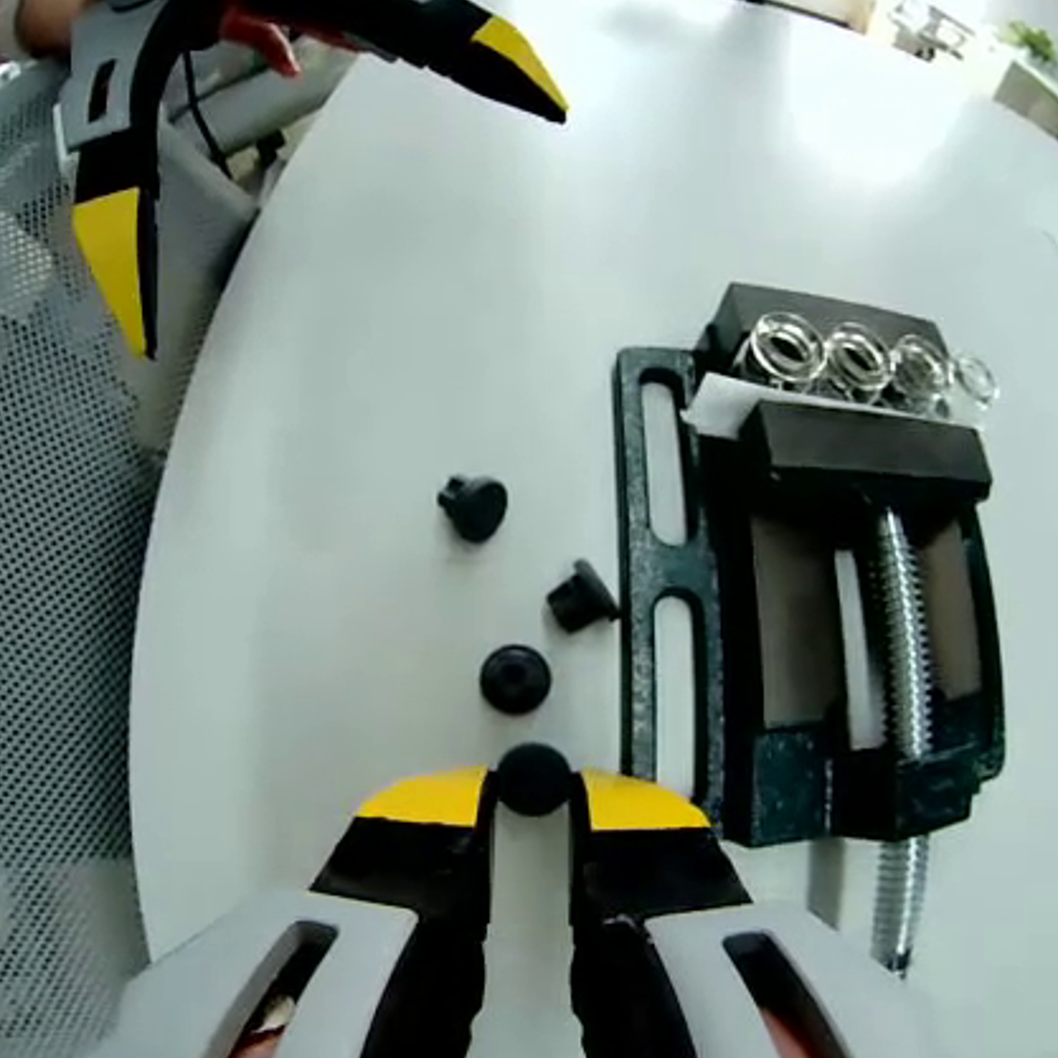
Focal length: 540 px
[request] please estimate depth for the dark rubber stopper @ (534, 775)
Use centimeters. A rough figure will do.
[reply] 12
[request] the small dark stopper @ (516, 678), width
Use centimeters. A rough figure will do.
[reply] 2
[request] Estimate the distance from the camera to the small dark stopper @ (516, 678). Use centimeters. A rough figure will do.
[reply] 13
